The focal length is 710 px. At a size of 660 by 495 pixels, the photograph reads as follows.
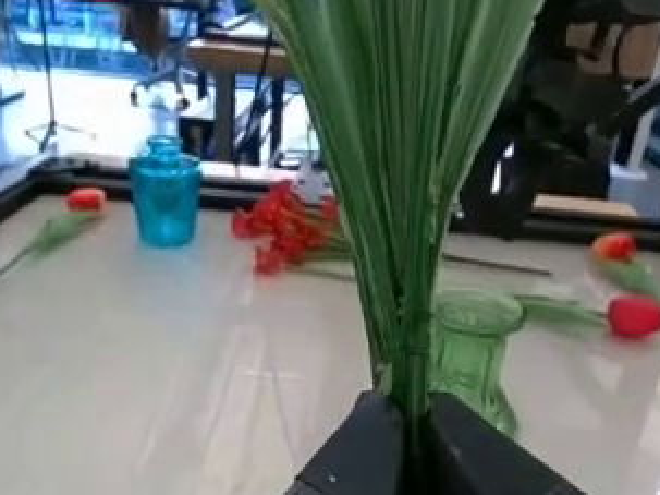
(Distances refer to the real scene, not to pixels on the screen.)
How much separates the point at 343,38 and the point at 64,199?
0.753 m

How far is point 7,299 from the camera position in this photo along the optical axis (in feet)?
1.878

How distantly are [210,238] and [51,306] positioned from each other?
0.194m

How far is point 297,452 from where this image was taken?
41.9cm

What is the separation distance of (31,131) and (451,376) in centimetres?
425.0

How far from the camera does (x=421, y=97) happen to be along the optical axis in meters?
0.098

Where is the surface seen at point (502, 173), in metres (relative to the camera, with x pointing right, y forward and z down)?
(0.137, 0.564, -0.058)

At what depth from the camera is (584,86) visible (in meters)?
0.496

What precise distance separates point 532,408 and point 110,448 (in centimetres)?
27.9

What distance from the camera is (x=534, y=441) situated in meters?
0.444

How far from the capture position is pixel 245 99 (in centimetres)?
279.0

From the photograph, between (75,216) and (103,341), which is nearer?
(103,341)

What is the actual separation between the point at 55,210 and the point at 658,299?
61.6 centimetres

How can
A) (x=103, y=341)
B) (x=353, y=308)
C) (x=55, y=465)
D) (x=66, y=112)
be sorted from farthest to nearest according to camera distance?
(x=66, y=112) → (x=353, y=308) → (x=103, y=341) → (x=55, y=465)

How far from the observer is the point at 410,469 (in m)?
0.083

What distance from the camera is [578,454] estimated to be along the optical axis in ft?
1.425

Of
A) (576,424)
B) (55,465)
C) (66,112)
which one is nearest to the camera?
(55,465)

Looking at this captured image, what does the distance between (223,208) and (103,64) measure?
4391mm

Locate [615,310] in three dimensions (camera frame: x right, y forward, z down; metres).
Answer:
(0.241, 0.586, 0.054)

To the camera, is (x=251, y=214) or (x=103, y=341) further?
(x=251, y=214)

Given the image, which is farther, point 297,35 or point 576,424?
point 576,424

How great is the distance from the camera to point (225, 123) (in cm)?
216.3

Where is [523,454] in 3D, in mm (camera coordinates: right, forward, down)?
(23, 80, 24)
